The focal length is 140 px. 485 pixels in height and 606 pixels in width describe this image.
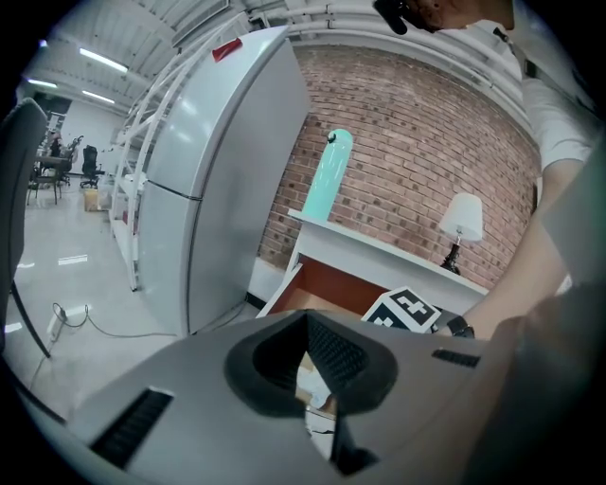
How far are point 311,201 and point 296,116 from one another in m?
0.731

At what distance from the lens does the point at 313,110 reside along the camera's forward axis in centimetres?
80.7

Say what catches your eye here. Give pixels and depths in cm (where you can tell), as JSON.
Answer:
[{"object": "small lamp", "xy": [460, 223]}, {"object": "grey fridge", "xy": [217, 170], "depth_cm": 40.9}]

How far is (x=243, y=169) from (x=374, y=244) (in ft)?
1.817

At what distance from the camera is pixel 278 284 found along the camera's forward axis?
94.7 cm

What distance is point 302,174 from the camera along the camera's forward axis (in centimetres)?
86.8

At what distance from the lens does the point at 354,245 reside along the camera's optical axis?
0.988 ft

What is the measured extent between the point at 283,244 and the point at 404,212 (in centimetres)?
77.7

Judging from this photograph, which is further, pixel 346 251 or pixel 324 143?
pixel 324 143

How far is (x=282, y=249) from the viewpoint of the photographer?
0.938m

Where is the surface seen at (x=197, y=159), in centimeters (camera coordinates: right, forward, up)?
(-32.2, 33.8, 24.8)

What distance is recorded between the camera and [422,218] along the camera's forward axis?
0.695m

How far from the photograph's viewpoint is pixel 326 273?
1.175ft

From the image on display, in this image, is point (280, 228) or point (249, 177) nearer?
point (249, 177)

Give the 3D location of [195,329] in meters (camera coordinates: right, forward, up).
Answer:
(-0.533, 0.537, -0.434)

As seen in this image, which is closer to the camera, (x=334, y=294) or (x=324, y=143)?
(x=334, y=294)

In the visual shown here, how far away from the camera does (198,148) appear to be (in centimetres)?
33.5

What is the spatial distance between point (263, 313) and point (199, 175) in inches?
16.78
